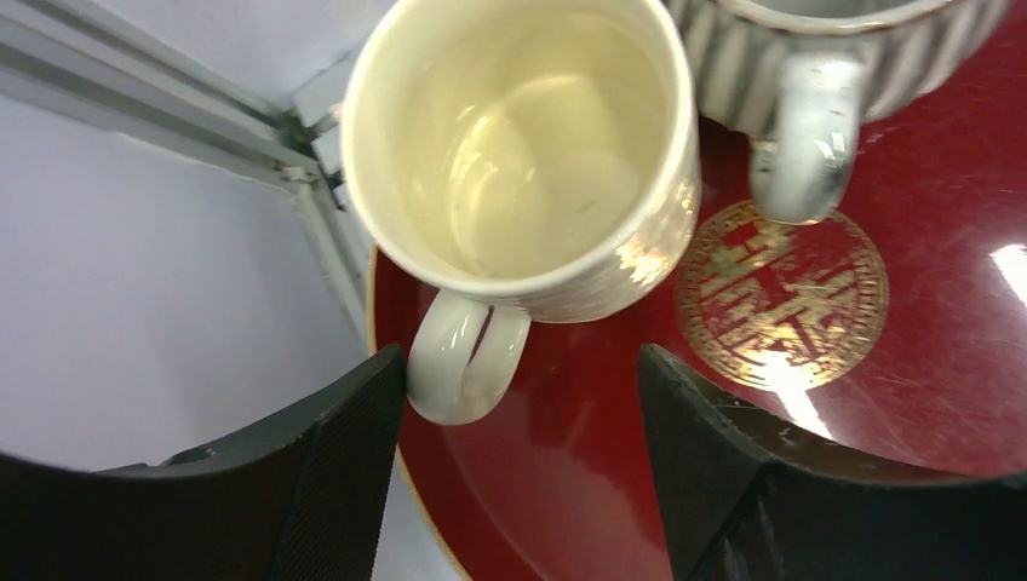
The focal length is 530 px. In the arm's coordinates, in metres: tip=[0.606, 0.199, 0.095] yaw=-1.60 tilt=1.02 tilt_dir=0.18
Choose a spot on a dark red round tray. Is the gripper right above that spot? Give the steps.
Dark red round tray: at (850, 320)
Where the gripper would land: (522, 358)
Error right in the picture ≈ 0.099 m
Error up in the picture ≈ 0.013 m
Picture right, in the arm's axes = (cos(yaw), sin(yaw)) = (cos(-1.60), sin(-1.60)) = (-0.029, -1.000)
Picture up, in the arm's axes = (-sin(yaw), cos(yaw)) = (1.000, -0.029)
Move = error right × picture right + error up × picture up = 0.099 × (-0.029, -1.000) + 0.013 × (1.000, -0.029) = (0.010, -0.099) m
Goal = tip + move = (0.606, 0.199) + (0.010, -0.099) = (0.616, 0.100) m
Distance to move = √(0.010² + (-0.099)²) = 0.100 m
Lined up (within 0.02 m)? 0.100 ≥ 0.02, so no
